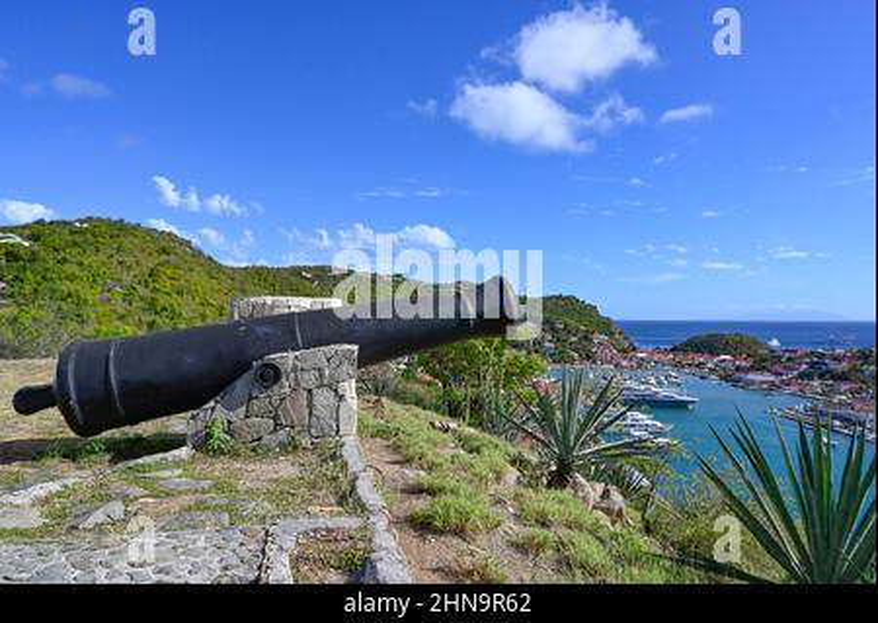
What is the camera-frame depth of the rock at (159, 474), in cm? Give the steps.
Edge pixels: (140, 475), (183, 471)
Physical size parallel to the image plane ≈ 36.9 cm
Apparent size = √((183 − 140)² + (475 − 471)²) = 43 px
Focal length ≈ 620 px
Distance = focal length × physical size ÷ apparent size = 620 × 36.9 ÷ 43 = 532.0 cm
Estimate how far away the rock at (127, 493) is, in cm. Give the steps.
Edge pixels: (111, 492), (147, 492)
Physical size parallel to the image plane ≈ 27.8 cm
Apparent size = 147 − 111 = 36 px
Distance = focal length × physical size ÷ apparent size = 620 × 27.8 ÷ 36 = 478.8 cm
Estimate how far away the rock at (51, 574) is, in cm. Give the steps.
Edge pixels: (31, 575), (72, 574)
Physical size parallel to the image plane ≈ 21.6 cm
Apparent size = √((72 − 31)² + (575 − 574)²) = 41 px
Distance = focal length × physical size ÷ apparent size = 620 × 21.6 ÷ 41 = 326.6 cm
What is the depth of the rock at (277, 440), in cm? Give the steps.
Edge pixels: (259, 447), (291, 431)
Physical size parallel to the image plane ≈ 34.4 cm
Apparent size = √((291 − 259)² + (447 − 431)²) = 36 px
Distance = focal length × physical size ÷ apparent size = 620 × 34.4 ÷ 36 = 592.4 cm
